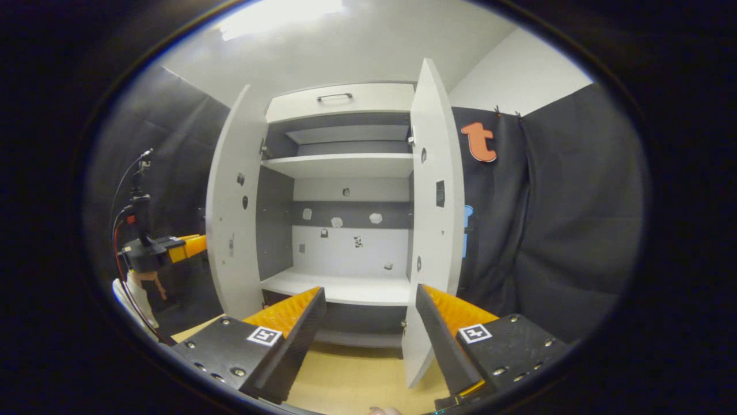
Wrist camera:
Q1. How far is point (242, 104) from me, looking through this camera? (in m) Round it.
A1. about 0.35 m

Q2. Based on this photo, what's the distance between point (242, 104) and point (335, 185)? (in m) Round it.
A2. about 0.53 m

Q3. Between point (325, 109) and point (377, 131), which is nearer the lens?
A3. point (325, 109)

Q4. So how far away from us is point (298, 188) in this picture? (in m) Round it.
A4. about 0.79 m

